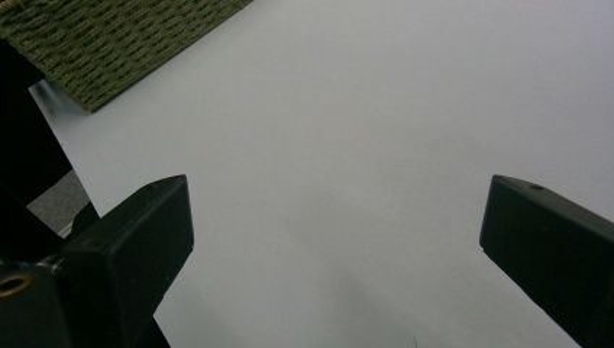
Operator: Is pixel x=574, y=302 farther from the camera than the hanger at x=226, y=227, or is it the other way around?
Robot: Not in this picture.
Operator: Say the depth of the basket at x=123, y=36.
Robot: 0.359 m.
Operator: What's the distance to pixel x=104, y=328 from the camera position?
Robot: 0.060 m.
